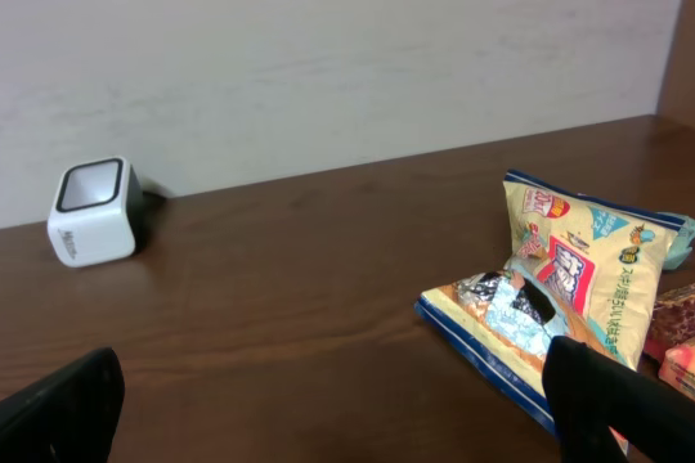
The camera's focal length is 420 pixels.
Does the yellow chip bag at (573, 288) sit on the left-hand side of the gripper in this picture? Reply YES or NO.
NO

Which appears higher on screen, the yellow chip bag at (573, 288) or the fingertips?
The yellow chip bag at (573, 288)

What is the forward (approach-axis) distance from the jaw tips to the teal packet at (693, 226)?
239 millimetres

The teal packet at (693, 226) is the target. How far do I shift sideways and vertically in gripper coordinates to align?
Right by 300 millimetres; down by 67 millimetres

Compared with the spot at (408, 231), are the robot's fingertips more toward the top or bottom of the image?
Bottom

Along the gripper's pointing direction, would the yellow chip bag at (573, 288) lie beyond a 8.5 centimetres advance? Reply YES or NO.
YES

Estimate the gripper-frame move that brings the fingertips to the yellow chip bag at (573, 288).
Right by 183 millimetres; down by 96 millimetres; forward by 190 millimetres

